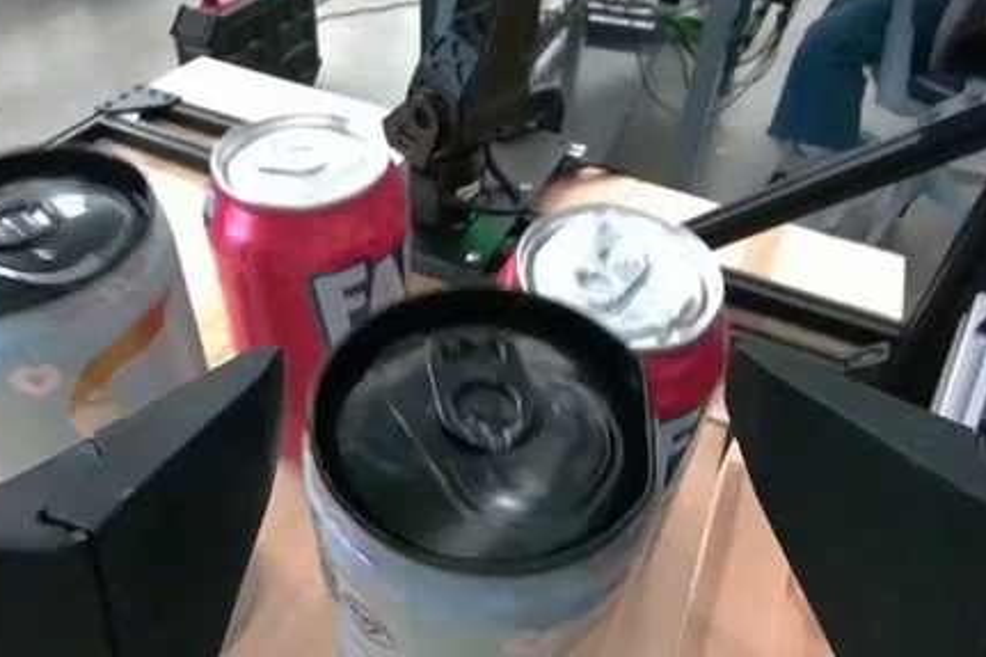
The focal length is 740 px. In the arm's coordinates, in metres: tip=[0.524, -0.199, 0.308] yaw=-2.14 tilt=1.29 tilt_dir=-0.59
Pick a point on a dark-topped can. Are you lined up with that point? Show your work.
Dark-topped can: at (476, 436)
Where the gripper would land if lowered straight down: (510, 410)
Error right in the picture: about -0.006 m
Error up in the picture: about -0.006 m
Picture right, in the arm's axes = (cos(yaw), sin(yaw)) = (cos(-2.14), sin(-2.14)) = (-0.539, -0.842)
Picture up, in the arm's axes = (-sin(yaw), cos(yaw)) = (0.842, -0.539)
Move = error right * picture right + error up * picture up = -0.006 * (-0.539, -0.842) + (-0.006) * (0.842, -0.539) = (-0.002, 0.008) m
Target = tip + move = (0.524, -0.199) + (-0.002, 0.008) = (0.522, -0.191) m
Length of the move = sqrt((-0.002)^2 + 0.008^2) = 0.008 m
Lined up (within 0.02 m)? 0.008 < 0.02, so yes
